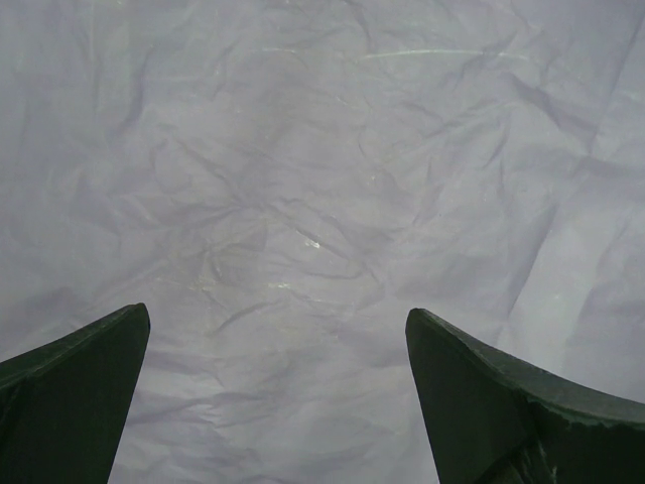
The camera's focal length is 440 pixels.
Between the spot at x=375, y=118 and the spot at x=413, y=432, the one more in the foreground is the spot at x=375, y=118.
The estimated distance from the spot at x=413, y=432 to the spot at x=325, y=174 is 20 centimetres.
Straight-line distance, the spot at x=12, y=336 to the spot at x=594, y=191: 41 centimetres.
The camera sees the spot at x=253, y=32 at a depth of 26 centimetres.
The camera sees the spot at x=325, y=174 at a depth of 28 centimetres.
